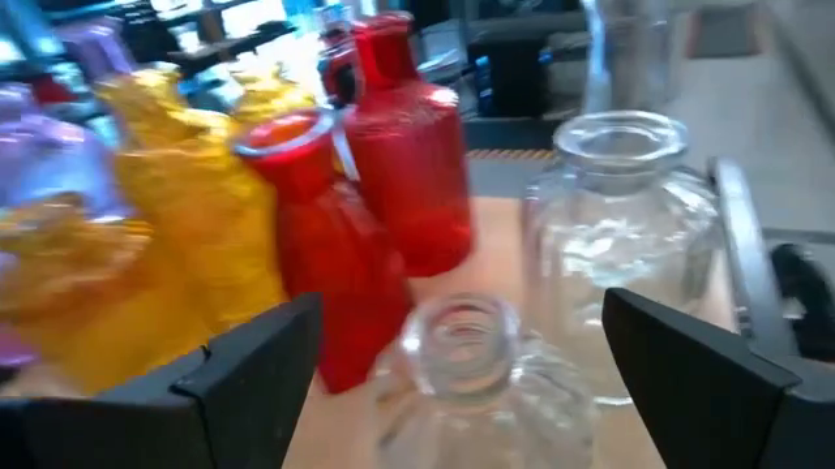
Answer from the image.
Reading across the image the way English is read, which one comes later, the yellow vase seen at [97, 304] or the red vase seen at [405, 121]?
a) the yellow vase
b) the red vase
b)
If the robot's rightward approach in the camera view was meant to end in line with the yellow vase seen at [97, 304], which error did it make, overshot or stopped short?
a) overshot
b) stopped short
a)
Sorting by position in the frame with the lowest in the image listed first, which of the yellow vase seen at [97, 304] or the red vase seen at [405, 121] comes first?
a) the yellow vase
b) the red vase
a)
